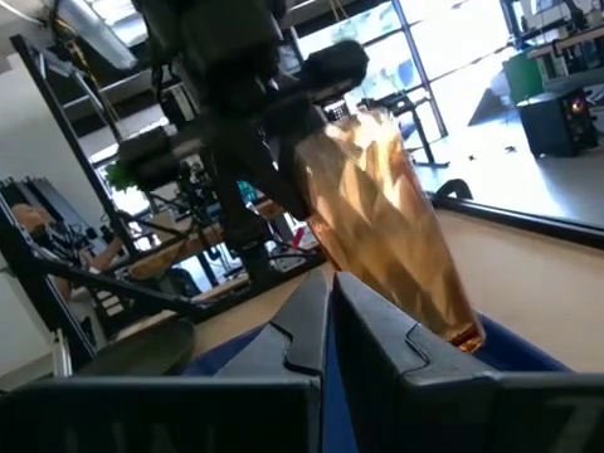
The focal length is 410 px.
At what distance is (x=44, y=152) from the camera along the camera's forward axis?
13.288 feet

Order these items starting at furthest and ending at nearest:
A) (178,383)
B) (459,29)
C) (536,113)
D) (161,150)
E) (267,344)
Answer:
(459,29) → (536,113) → (161,150) → (267,344) → (178,383)

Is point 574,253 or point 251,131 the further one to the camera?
point 574,253

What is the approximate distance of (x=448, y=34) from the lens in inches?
186.66

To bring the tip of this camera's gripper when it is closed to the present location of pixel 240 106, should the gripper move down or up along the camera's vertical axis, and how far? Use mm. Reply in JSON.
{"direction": "up", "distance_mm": 100}

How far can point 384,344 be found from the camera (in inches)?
2.66

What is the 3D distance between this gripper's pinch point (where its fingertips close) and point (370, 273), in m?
0.154

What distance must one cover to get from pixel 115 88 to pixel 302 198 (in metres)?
4.480

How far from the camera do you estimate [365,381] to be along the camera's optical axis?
0.076 m

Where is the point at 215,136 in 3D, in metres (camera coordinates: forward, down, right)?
(0.276, -0.061, -0.059)

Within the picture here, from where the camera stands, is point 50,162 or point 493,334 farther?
point 50,162

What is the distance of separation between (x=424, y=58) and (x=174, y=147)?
5186 mm

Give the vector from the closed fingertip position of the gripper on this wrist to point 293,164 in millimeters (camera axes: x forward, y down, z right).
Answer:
(174, -61, -16)

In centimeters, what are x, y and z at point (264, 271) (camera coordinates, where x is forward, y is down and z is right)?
(79.8, 8.7, -7.3)

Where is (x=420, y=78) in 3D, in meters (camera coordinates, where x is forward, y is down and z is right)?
(4.880, -1.786, 1.435)

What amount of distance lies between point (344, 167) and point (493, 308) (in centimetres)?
26.7

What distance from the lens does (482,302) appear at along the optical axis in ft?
1.455

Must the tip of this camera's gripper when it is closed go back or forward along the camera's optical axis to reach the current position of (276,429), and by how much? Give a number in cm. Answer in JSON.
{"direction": "back", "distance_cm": 7.5}

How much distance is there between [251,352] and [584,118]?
4198mm

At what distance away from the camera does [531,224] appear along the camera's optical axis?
54.3cm

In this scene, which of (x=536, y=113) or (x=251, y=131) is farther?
(x=536, y=113)

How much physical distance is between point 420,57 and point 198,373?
5.036 metres

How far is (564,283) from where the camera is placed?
410 mm

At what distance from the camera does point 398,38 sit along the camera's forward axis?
15.714 ft

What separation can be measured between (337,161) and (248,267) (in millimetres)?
553

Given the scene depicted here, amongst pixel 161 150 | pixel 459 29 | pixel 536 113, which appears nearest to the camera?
pixel 161 150

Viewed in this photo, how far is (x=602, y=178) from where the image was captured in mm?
2762
